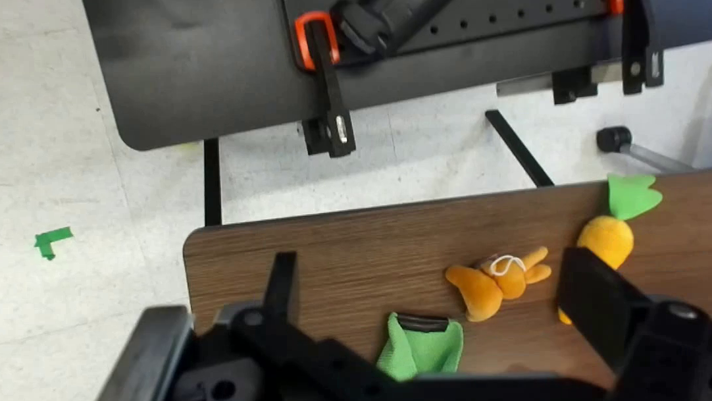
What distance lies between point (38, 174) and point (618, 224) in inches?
41.88

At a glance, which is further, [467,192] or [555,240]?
[467,192]

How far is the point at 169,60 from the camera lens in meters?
0.374

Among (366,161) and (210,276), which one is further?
(366,161)

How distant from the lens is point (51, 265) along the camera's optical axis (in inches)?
40.54

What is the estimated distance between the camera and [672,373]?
0.090m

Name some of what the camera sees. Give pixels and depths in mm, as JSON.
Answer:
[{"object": "carrot plush", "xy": [605, 238], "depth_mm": 444}, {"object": "brown plushy", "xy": [495, 286], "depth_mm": 435}, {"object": "black bench", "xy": [206, 76], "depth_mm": 381}]

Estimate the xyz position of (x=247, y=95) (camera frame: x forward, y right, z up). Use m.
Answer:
(0.388, -0.087, 0.084)

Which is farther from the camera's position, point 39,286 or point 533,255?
point 39,286

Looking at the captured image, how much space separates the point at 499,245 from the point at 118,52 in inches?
14.19

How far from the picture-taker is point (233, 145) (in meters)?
1.062

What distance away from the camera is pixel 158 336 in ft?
0.343

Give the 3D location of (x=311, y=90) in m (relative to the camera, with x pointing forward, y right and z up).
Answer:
(0.397, -0.036, 0.090)

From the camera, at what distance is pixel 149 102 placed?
0.376m

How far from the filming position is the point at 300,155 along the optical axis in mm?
1093

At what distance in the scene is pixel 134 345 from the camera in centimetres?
10.2

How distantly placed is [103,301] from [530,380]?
1147 millimetres

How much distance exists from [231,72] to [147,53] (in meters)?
0.064
